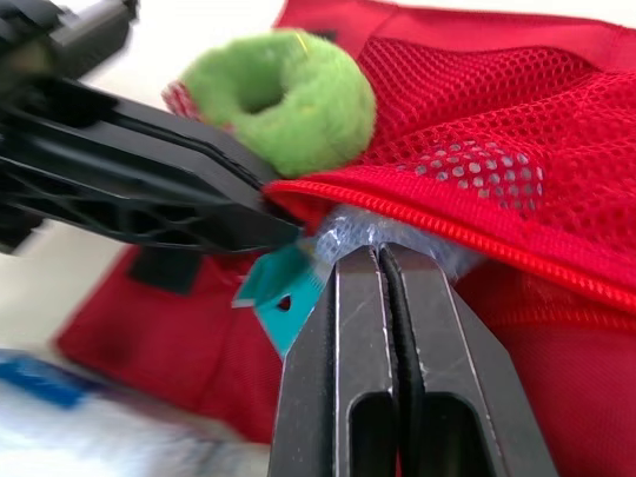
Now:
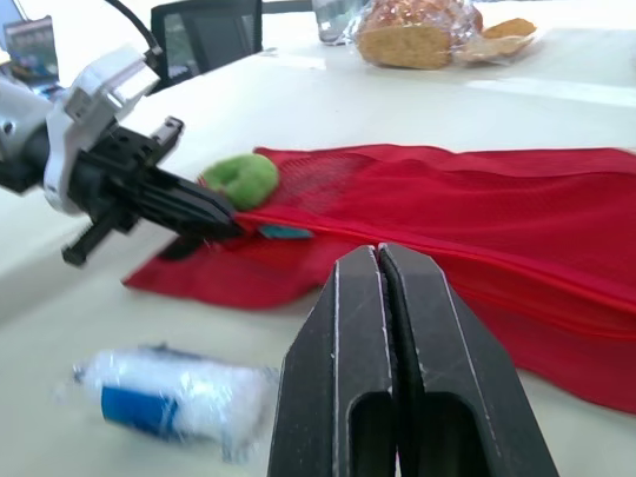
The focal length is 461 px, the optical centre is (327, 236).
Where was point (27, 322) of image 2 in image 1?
out of view
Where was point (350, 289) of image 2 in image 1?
on the gripper
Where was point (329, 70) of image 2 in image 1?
out of view
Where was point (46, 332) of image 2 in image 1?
out of view
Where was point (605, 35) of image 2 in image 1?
out of view
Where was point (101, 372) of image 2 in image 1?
out of view
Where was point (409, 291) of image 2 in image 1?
on the gripper
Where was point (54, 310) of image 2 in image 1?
out of view
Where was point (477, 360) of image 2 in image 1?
on the gripper
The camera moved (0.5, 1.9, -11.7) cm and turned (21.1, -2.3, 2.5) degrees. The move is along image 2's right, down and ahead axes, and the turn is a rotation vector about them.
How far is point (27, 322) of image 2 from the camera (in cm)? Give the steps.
Same point in image 1: out of view, so can't triangulate
Estimated depth ~ 28.8 cm
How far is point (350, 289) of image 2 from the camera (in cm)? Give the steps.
Same point in image 1: it moves with the camera, so can't triangulate
Estimated depth ~ 7.4 cm
